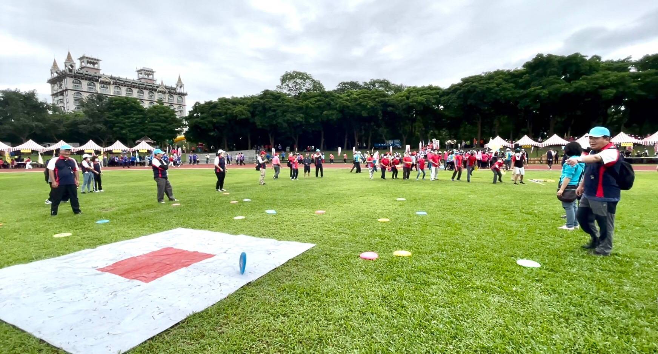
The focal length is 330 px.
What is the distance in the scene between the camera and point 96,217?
8.18 metres

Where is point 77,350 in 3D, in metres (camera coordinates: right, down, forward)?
(-2.06, 1.42, 2.73)

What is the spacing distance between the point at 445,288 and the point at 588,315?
4.25 ft

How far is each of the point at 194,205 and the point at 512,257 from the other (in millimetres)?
8359

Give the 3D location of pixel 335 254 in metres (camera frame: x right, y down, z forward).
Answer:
(0.09, 1.17, 5.00)

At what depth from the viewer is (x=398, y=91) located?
7169 cm

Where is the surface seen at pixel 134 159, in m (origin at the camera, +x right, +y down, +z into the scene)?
(-25.25, -2.33, 43.38)

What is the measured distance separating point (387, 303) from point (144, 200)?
998 centimetres

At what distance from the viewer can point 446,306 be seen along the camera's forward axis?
3.34 meters

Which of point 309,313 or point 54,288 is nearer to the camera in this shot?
point 309,313

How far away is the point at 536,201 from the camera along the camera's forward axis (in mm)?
9656

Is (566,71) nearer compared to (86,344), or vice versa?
(86,344)

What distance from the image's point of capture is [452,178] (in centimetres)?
1683

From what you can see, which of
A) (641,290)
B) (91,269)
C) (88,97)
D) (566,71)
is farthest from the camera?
(88,97)

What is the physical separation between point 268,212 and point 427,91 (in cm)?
4741

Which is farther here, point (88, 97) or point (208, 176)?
point (88, 97)

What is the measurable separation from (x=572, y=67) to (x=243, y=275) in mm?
49575

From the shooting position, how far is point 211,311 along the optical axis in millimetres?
3324

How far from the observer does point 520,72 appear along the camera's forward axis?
43500mm

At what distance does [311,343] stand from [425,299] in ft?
4.47

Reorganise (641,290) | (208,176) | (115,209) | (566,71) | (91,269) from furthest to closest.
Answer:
(566,71), (208,176), (115,209), (91,269), (641,290)

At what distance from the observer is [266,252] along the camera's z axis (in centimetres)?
514

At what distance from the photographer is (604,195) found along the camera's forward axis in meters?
4.53
